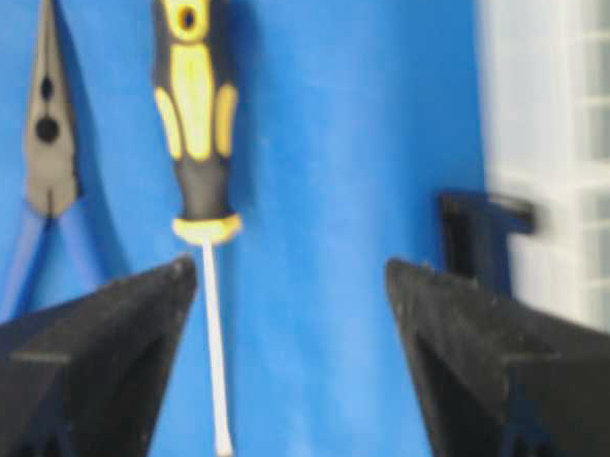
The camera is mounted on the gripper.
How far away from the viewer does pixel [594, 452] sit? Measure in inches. 3.0 inches
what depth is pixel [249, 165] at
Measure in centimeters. 24.9 centimeters
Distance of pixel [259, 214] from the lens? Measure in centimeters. 25.3 centimeters
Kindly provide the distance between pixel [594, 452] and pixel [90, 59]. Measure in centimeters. 20.8 centimeters
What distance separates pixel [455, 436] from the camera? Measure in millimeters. 117 millimeters
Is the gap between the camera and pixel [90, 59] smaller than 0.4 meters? yes
